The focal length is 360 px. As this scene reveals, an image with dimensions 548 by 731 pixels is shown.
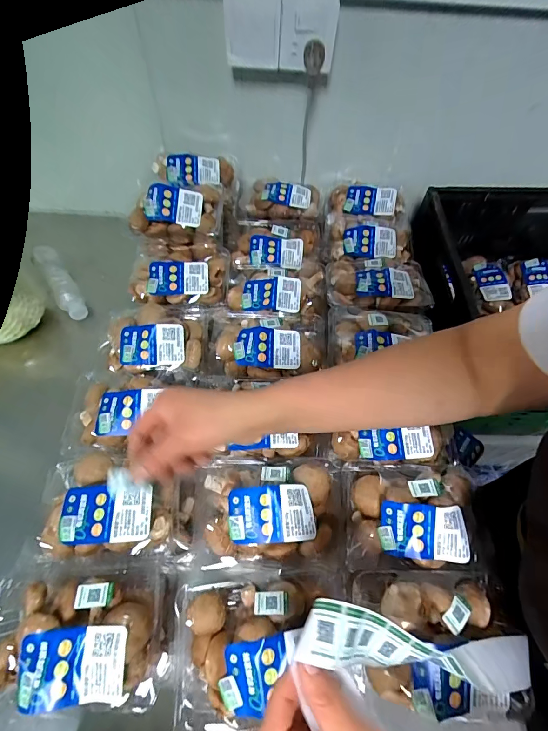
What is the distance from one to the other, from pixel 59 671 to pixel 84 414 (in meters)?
0.280

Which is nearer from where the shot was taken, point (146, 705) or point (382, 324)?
point (146, 705)

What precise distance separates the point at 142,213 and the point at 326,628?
2.017ft

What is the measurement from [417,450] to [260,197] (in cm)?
55.3

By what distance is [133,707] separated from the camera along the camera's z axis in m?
0.342

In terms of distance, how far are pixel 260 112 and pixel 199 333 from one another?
440 mm

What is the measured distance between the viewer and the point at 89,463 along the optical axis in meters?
0.444

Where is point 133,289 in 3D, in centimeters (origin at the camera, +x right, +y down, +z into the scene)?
(-23.6, -12.7, 60.2)

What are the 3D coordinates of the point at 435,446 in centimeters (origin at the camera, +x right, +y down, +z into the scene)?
(21.4, 10.8, 47.5)

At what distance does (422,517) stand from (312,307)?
1.170 feet

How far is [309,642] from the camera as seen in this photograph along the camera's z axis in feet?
0.785

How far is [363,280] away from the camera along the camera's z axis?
1.993ft

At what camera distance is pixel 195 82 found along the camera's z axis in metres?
0.630

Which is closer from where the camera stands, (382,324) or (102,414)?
(102,414)

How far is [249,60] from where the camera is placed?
23.62 inches

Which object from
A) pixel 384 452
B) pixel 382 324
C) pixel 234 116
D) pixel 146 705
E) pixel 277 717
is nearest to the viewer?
pixel 277 717

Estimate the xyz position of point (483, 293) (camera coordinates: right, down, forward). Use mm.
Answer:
(467, -160, 798)

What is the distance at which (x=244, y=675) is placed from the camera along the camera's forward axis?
13.09 inches

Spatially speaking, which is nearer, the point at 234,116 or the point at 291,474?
the point at 291,474

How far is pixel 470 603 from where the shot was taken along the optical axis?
0.371 metres

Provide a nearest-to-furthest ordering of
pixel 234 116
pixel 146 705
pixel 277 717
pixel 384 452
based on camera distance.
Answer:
pixel 277 717 < pixel 146 705 < pixel 384 452 < pixel 234 116

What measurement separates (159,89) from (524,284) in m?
0.860

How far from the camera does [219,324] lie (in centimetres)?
66.0
